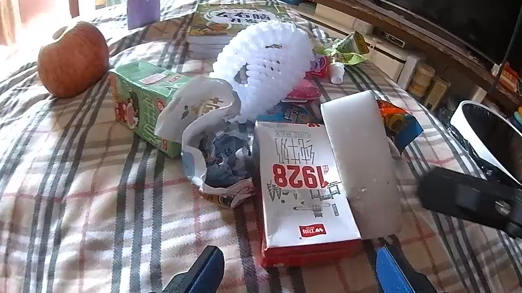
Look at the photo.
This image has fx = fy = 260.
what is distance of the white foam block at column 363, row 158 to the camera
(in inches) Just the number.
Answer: 5.0
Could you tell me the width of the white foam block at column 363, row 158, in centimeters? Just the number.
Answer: 3.0
